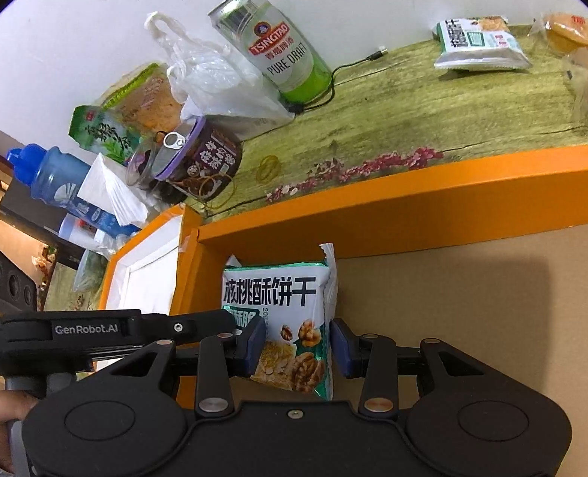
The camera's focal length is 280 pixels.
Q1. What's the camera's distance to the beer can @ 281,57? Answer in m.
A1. 0.255 m

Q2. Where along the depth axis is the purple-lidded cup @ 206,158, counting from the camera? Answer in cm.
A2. 31.3 cm

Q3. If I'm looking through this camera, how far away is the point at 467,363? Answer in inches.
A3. 2.6 in

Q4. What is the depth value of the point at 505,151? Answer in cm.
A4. 15.1 cm

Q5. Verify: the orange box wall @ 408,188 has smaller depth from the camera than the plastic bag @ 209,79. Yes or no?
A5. yes

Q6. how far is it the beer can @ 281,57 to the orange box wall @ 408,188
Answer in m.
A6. 0.223 m

